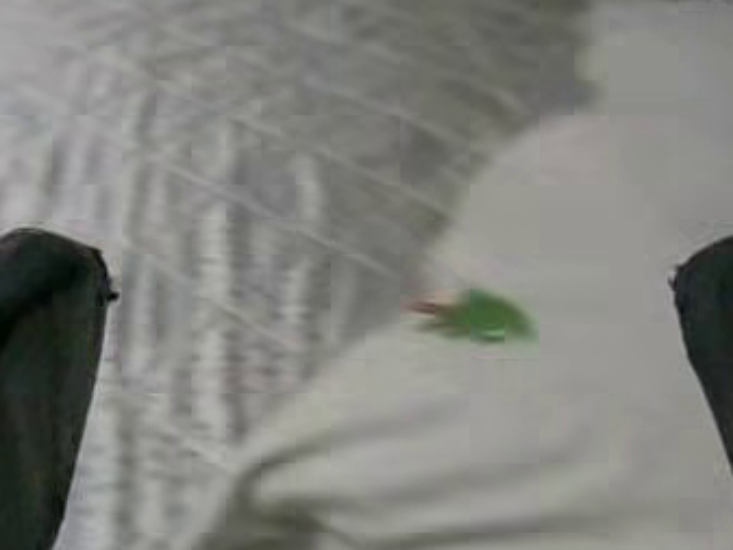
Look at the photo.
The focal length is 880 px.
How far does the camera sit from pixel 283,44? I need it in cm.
89.2 cm
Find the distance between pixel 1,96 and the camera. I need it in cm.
80.3 cm
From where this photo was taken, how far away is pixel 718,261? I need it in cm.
10.0 cm
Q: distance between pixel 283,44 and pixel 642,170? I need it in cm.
52.0 cm
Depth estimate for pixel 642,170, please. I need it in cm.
46.1 cm
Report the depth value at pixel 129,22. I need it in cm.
92.0 cm
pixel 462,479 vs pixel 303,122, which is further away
Pixel 303,122
